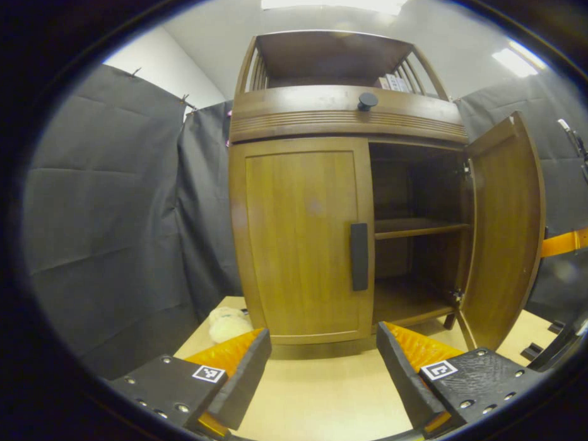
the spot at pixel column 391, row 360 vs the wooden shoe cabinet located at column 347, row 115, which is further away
The wooden shoe cabinet located at column 347, row 115 is the farther one.
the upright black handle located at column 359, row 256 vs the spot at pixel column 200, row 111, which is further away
The spot at pixel column 200, row 111 is the farther one.
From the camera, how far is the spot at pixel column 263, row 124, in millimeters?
The spot at pixel column 263, row 124 sits about 334 millimeters away.
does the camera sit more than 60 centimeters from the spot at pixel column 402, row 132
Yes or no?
No
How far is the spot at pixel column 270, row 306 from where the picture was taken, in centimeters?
That's 37.7 centimeters.
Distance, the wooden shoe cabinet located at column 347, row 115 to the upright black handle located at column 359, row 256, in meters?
Somewhere around 0.311 meters.
